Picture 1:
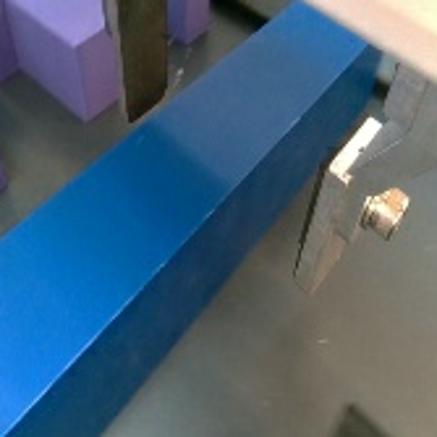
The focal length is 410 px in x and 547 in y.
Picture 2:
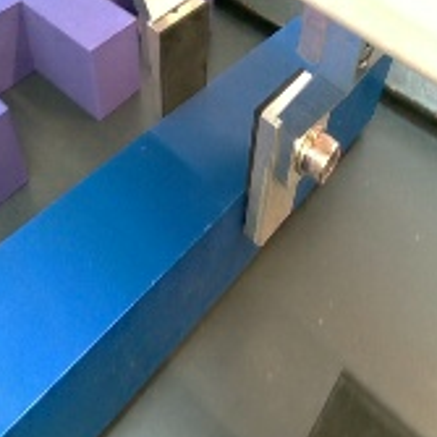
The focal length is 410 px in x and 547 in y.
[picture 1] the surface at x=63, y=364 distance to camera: 3.5 in.
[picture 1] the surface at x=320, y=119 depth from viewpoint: 6.4 in.
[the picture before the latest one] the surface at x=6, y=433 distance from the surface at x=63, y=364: 0.6 in.
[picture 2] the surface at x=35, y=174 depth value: 7.2 in.
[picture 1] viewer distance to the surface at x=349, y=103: 7.3 in.
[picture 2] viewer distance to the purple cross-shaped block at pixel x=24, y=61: 8.5 in.
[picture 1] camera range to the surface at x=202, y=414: 4.9 in.
